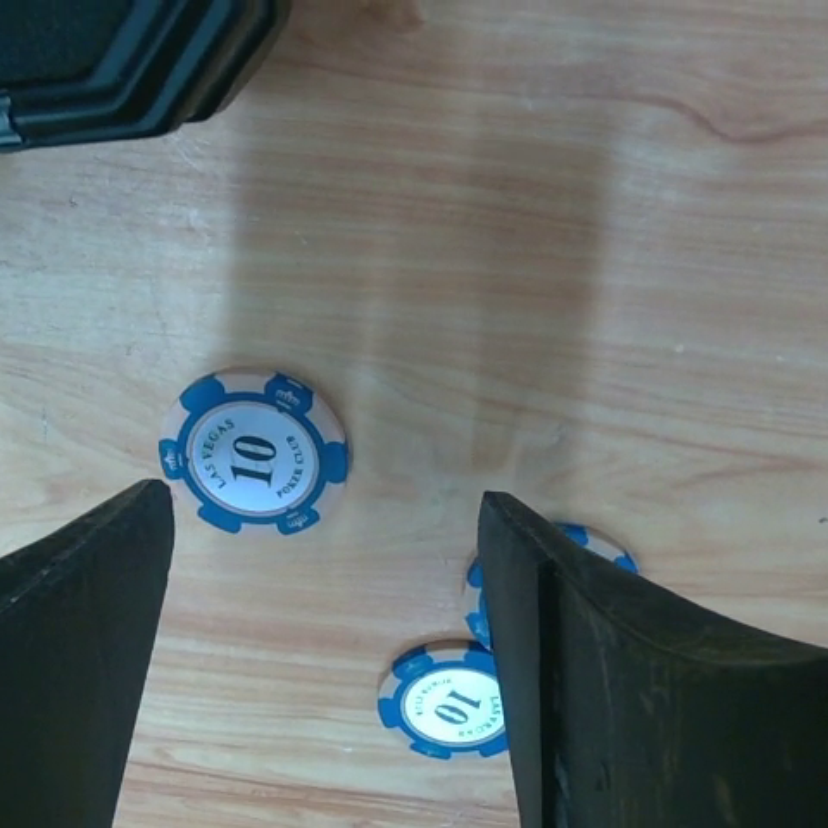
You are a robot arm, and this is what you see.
Is the blue-and-white striped poker chip at x=254, y=444 within 3 cm of the gripper's line of approach?
A. No
B. Yes
B

